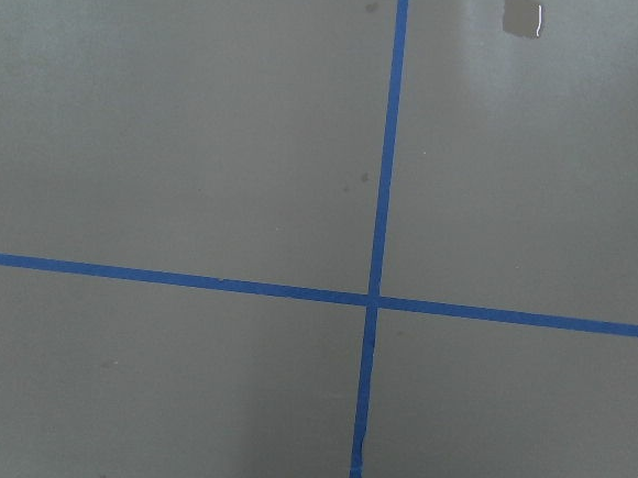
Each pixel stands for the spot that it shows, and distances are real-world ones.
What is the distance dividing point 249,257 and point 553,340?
0.269 m

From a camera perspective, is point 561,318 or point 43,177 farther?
point 43,177

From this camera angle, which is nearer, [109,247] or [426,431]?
[426,431]

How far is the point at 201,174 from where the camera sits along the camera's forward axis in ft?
1.518

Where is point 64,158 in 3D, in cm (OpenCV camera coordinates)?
(-23.3, -7.3, 47.1)

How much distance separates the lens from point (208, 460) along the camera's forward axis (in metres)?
0.428

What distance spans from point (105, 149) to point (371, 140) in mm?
243

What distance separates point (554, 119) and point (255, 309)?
31.6 centimetres

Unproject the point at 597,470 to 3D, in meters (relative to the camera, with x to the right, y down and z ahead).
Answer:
(0.227, 0.189, 0.411)

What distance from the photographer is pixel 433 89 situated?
463mm

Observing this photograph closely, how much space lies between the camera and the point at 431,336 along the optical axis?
1.420 ft

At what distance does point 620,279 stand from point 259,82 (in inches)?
14.31

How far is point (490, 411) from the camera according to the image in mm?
422

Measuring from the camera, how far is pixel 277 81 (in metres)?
0.471

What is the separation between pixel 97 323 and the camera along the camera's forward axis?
448mm

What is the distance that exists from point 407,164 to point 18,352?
37.8cm

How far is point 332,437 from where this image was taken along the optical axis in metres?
0.425

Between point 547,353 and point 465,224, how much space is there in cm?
12.7

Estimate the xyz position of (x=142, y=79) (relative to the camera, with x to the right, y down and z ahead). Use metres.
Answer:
(-0.164, -0.149, 0.478)

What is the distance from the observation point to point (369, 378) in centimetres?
43.1
